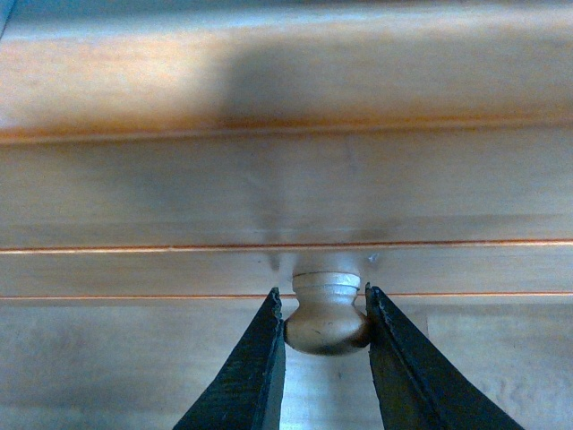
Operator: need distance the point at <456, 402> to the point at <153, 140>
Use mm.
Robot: 66 mm
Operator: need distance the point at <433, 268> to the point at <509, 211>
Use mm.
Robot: 32 mm
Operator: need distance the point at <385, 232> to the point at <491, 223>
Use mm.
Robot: 20 mm
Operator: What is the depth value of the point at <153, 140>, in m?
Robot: 0.053 m
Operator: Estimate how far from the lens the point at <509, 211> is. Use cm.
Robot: 6.3 cm
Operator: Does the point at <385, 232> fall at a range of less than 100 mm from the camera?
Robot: Yep
